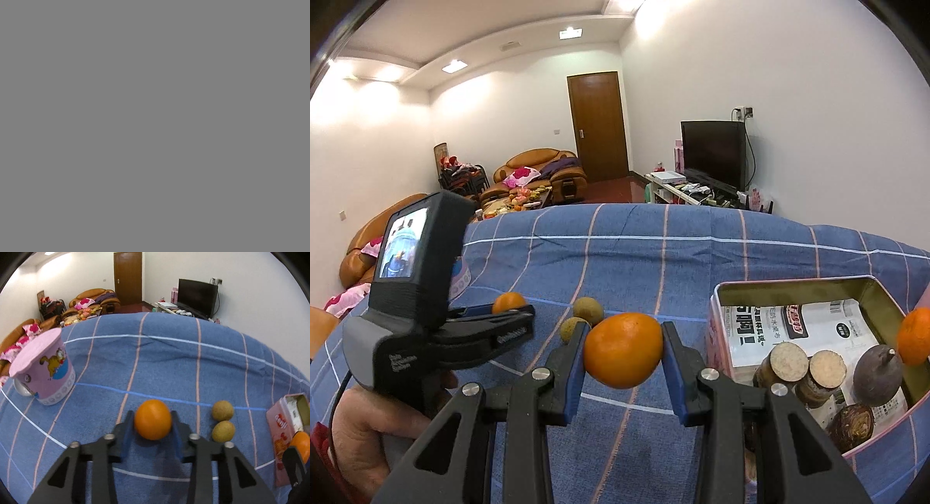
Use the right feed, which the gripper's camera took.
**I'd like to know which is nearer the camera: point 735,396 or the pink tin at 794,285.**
point 735,396

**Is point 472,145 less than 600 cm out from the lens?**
yes

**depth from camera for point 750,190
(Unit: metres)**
1.296

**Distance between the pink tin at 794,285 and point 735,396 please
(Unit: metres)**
0.166

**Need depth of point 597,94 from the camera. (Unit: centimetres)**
334.0

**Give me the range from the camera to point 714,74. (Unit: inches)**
49.6

